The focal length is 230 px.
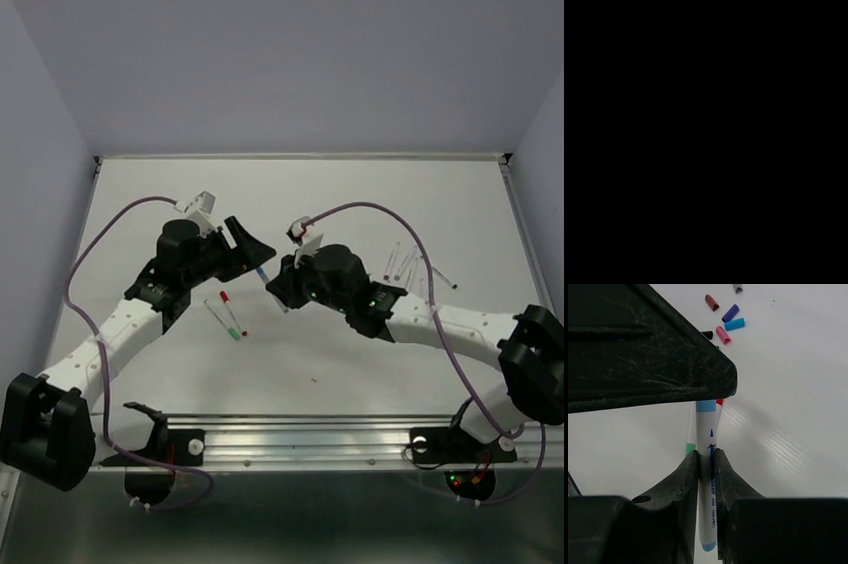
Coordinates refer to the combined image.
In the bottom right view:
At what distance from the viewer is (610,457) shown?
372 millimetres

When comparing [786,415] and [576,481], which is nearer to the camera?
[786,415]

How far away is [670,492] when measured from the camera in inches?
3.22

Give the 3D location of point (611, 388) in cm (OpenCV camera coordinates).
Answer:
(-3.2, -1.2, 7.7)

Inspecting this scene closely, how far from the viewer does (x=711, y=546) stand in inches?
6.07

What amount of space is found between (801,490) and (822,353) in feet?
0.580

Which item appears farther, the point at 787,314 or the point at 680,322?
the point at 787,314

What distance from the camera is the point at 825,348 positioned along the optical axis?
0.296m

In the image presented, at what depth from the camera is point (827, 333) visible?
301 millimetres

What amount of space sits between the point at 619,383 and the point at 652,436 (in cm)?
28.4

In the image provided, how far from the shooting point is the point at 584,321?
0.232ft

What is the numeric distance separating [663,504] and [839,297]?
36.7cm

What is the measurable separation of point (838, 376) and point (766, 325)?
0.425 ft

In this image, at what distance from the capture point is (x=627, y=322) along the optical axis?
0.073 metres

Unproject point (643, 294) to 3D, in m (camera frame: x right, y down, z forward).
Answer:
(-0.020, -0.041, 0.073)

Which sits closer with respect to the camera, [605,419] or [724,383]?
[724,383]

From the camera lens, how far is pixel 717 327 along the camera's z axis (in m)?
0.359
